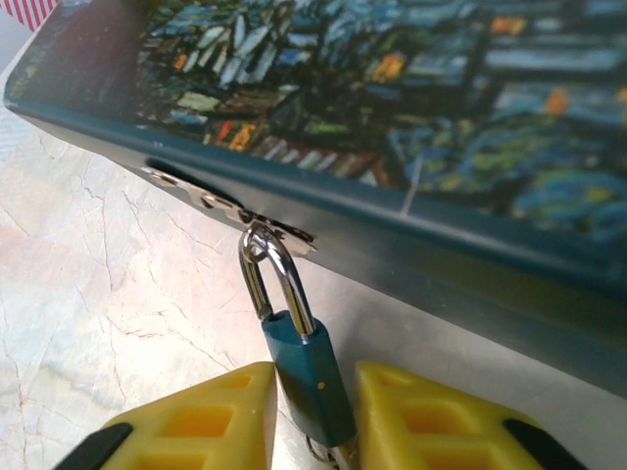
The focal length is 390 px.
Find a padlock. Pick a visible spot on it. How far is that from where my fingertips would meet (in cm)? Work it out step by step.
Where the fingertips would meet: at (315, 381), depth ≈ 9.3 cm
Padlock: at (299, 342), depth ≈ 8.3 cm
Ahead = object depth - fingertip depth = 8.3 - 9.3 = -1.0 cm
Right of the fingertips ≈ -0.4 cm
Down from the fingertips ≈ -1.2 cm
Distance = √(ahead² + right² + down²) = √((-1.0)² + (-0.4)² + (-1.2)²) = 1.6 cm
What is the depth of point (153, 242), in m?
0.171
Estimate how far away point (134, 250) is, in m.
0.175
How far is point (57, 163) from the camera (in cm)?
26.0
